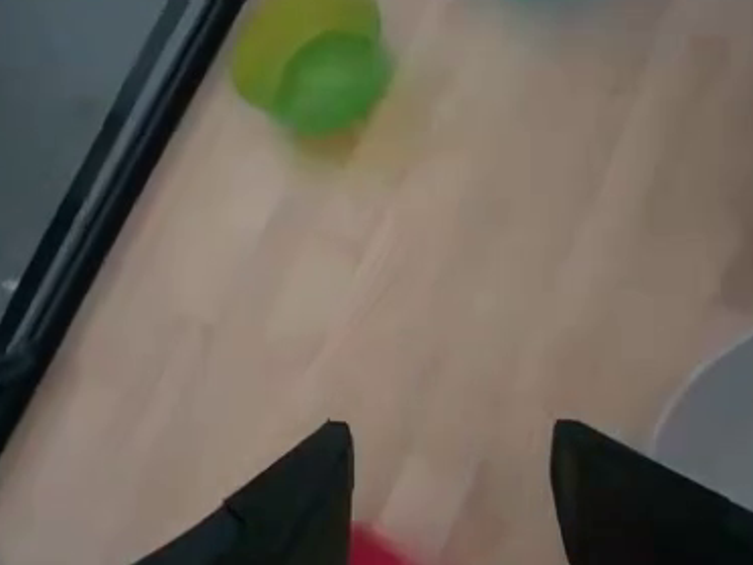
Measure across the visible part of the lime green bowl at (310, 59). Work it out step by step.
Physical size ≈ 12.0 cm
Edge pixels: (255, 10), (383, 93)
Size in the image = √((383 − 255)² + (93 − 10)²) = 153 px
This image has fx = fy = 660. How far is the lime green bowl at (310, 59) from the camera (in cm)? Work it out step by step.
Depth = focal length × physical size ÷ size in the image = 660 × 12.0 ÷ 153 = 51.8 cm
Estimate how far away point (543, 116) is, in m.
0.44
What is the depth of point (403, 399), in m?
0.41
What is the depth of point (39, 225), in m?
1.64
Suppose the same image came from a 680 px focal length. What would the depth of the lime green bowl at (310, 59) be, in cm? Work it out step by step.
Depth = focal length × physical size ÷ size in the image = 680 × 12.0 ÷ 153 = 53.3 cm
